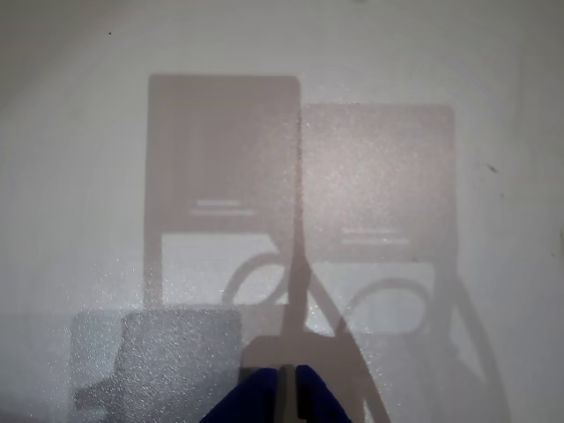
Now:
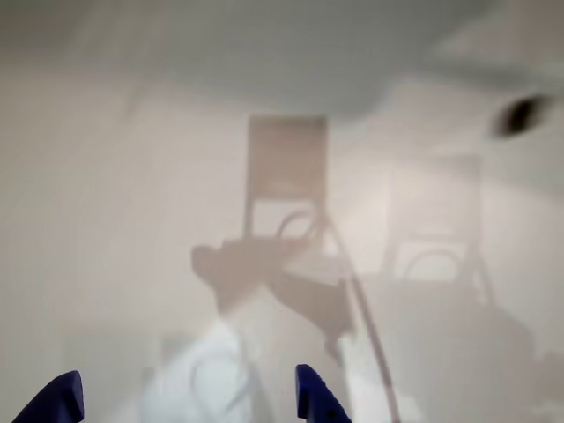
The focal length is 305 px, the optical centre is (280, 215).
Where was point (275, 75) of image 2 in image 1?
out of view
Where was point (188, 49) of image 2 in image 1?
out of view
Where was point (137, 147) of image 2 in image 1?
out of view
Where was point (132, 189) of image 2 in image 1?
out of view
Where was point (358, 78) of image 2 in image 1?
out of view
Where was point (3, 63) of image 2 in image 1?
out of view
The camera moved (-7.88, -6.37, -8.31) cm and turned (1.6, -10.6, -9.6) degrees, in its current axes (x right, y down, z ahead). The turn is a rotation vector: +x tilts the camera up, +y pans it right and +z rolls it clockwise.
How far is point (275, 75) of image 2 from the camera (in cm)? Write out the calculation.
Same point in image 1: out of view, so can't triangulate
Depth: about 22.0 cm
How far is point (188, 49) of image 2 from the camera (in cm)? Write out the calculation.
Same point in image 1: out of view, so can't triangulate
Depth: about 22.3 cm
